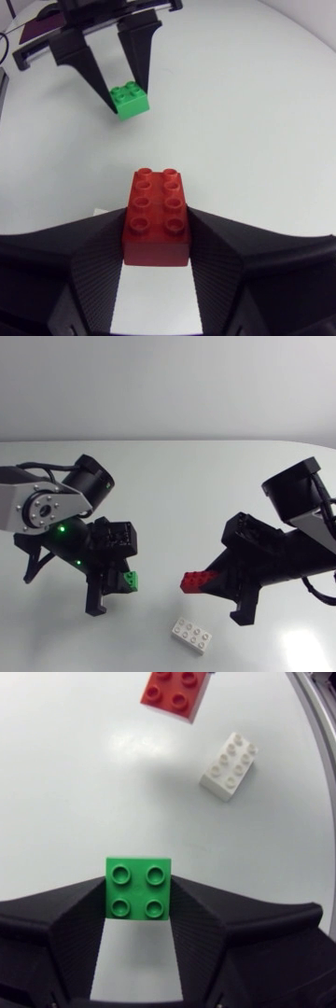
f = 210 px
The photo places the green duplo brick at 139,887 at a depth of 10.3 cm.
Judging by eye, the point at 284,782 is 20.1 cm from the camera.
The camera's distance to the point at 164,941 comes out to 16.6 cm.
